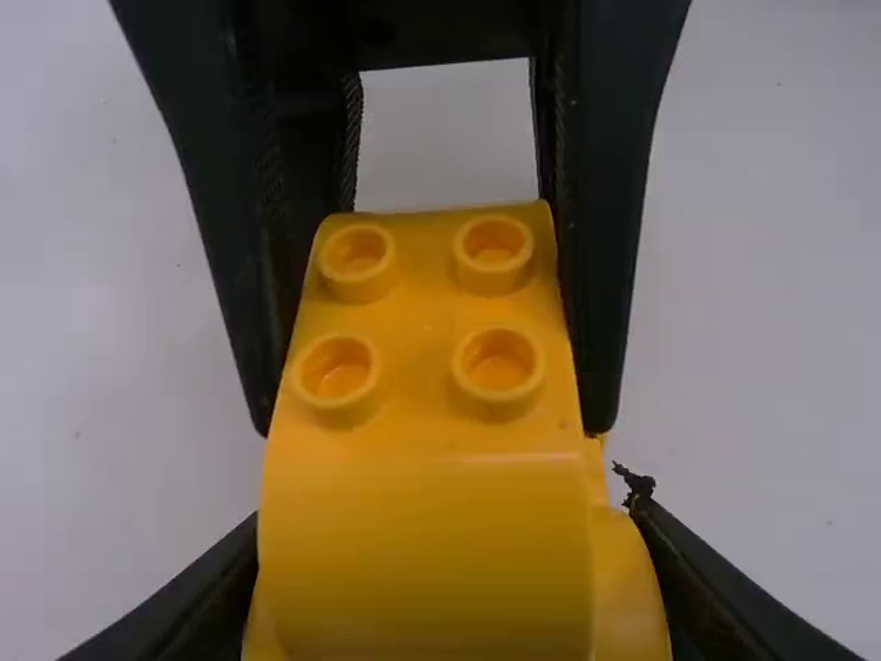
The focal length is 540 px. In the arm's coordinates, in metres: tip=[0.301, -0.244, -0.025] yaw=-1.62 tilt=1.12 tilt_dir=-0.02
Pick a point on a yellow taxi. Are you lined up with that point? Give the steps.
Yellow taxi: pixel (420, 539)
Where the gripper would land, going straight down: (455, 530)
Error right in the image ~ -0.001 m
Error up in the image ~ -0.013 m
Image right, in the arm's axes = (cos(yaw), sin(yaw)) = (cos(-1.62), sin(-1.62)) = (-0.049, -0.999)
Image up, in the arm's axes = (-sin(yaw), cos(yaw)) = (0.999, -0.049)
Move = error right * image right + error up * image up = -0.001 * (-0.049, -0.999) + (-0.013) * (0.999, -0.049) = (-0.013, 0.002) m
Target = tip + move = (0.301, -0.244) + (-0.013, 0.002) = (0.288, -0.242) m
Distance to move = sqrt((-0.013)**2 + 0.002**2) = 0.013 m
Lined up (within 0.02 m)? 0.013 < 0.02, so yes
